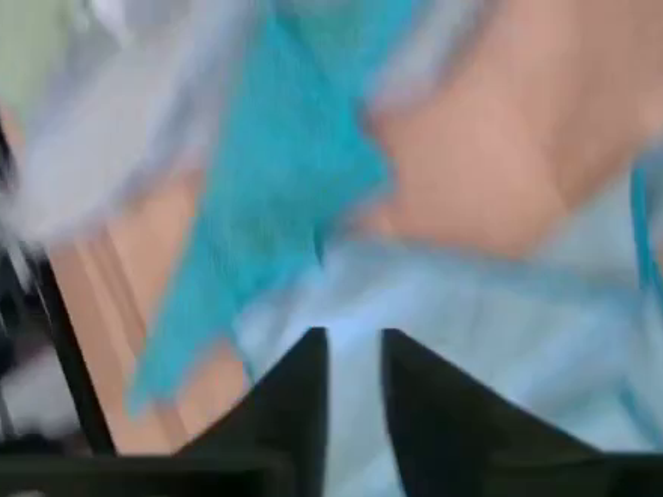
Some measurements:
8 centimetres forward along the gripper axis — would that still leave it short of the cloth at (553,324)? yes
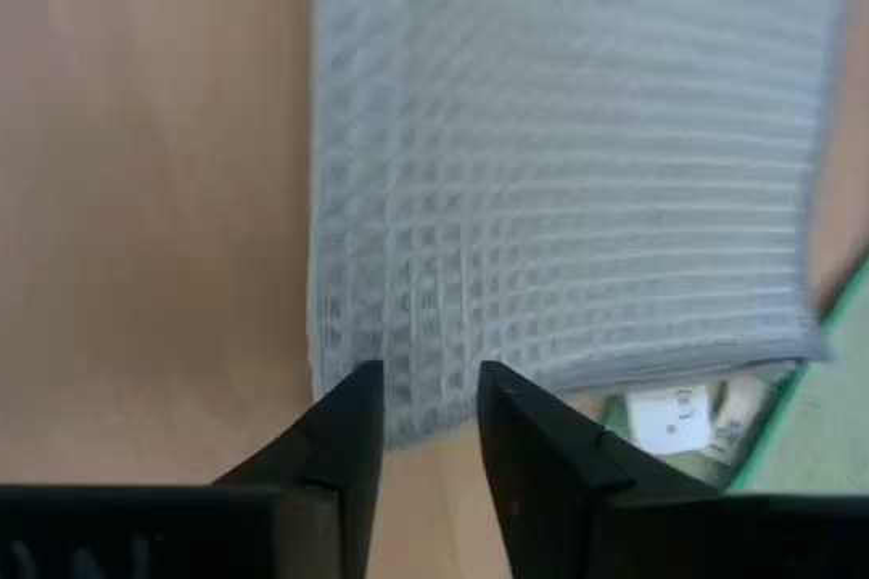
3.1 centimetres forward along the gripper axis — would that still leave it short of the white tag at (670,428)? yes
